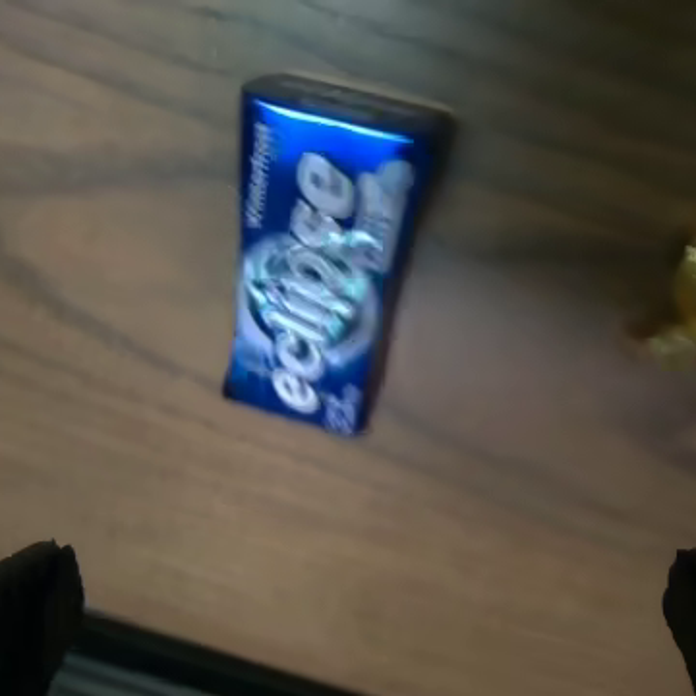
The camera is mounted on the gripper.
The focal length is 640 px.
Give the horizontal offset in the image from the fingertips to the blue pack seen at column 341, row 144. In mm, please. 8 to the left
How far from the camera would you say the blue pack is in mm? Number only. 119
